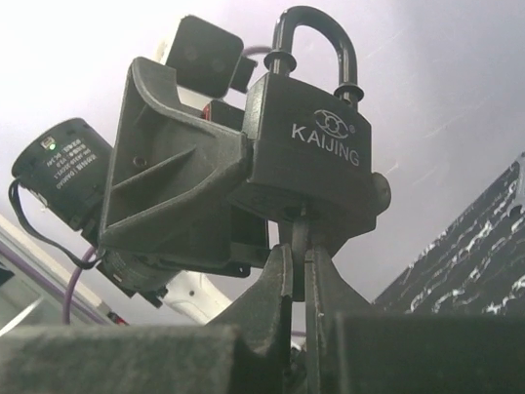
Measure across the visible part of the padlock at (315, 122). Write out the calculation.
Real span ≈ 5.0 cm
Edge pixels: (245, 111), (370, 131)
Span in pixels = √((370 − 245)² + (131 − 111)²) = 127 px
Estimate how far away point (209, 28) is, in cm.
25.3
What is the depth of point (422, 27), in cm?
77.5
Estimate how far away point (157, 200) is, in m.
0.178
